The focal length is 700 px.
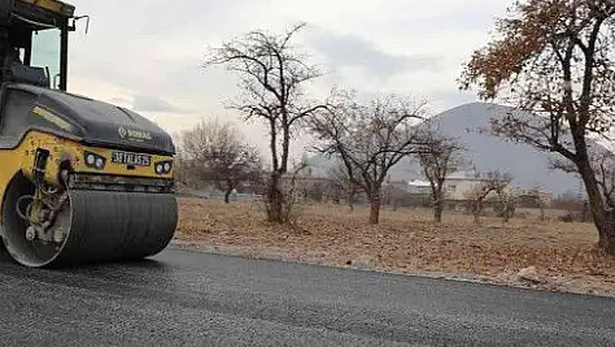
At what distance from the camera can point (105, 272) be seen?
23.3 ft

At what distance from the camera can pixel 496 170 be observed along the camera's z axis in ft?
141

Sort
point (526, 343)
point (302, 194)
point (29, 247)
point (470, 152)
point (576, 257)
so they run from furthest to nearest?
1. point (470, 152)
2. point (302, 194)
3. point (576, 257)
4. point (29, 247)
5. point (526, 343)

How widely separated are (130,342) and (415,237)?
1643 centimetres

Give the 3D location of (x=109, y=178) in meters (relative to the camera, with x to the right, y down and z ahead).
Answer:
(-2.07, 0.05, 7.39)

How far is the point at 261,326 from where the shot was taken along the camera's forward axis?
483 cm

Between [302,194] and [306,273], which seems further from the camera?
[302,194]

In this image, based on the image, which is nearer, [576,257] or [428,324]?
[428,324]

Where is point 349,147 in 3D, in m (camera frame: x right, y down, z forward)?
(1.75, -1.07, 29.07)

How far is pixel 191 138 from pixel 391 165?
151ft

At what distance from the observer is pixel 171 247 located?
1049 centimetres

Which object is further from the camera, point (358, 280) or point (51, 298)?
point (358, 280)

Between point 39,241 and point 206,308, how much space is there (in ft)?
9.20

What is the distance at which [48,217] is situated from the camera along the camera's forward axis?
729 centimetres

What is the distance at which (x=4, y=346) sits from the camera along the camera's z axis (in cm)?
413

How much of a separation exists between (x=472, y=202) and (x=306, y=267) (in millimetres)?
28649

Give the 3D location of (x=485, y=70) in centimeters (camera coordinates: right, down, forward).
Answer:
(380, -218, 1488)

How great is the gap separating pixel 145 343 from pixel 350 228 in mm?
19058

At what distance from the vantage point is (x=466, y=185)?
195 feet

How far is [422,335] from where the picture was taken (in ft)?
15.6

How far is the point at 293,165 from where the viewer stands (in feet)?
72.1

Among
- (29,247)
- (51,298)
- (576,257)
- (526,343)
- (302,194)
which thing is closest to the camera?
(526,343)

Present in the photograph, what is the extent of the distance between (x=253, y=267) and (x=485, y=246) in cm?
1048
